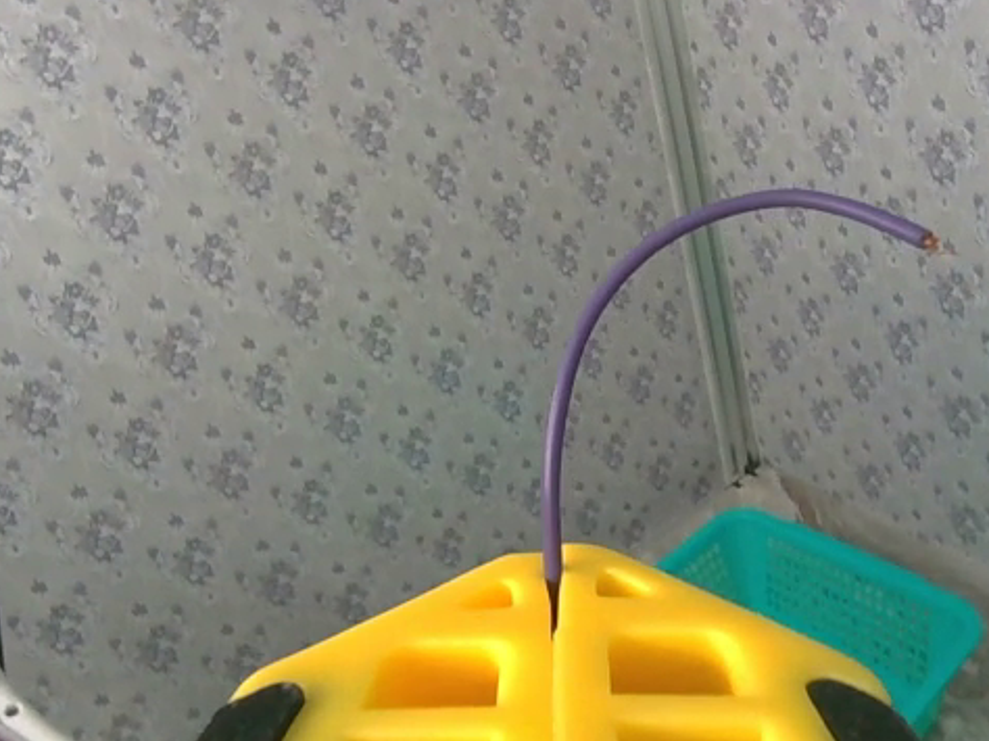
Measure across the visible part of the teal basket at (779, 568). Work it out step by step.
True size ≈ 25.5 cm
Edges: (713, 520), (953, 675)
Apparent size = √((953 − 713)² + (675 − 520)²) = 286 px
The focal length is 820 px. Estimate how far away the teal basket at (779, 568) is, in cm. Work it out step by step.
Distance = focal length × true size ÷ apparent size = 820 × 25.5 ÷ 286 = 73.1 cm
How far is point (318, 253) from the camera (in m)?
0.764
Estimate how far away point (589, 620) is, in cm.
7.3
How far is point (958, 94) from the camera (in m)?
0.662
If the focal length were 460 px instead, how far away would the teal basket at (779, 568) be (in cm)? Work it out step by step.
Distance = focal length × true size ÷ apparent size = 460 × 25.5 ÷ 286 = 41.0 cm
